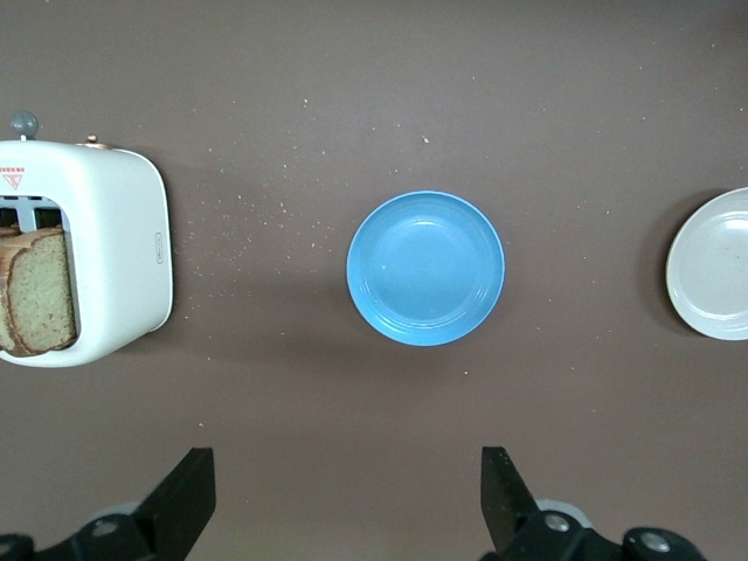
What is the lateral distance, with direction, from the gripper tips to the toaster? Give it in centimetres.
Left 26.0 cm
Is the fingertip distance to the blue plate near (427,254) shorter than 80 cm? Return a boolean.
True
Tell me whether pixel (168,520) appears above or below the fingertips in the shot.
Below
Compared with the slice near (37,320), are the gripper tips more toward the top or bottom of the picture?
Bottom
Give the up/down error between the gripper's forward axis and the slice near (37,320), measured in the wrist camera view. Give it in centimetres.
Up 1.0 cm
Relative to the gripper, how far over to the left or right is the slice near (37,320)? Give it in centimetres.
Left 29.2 cm
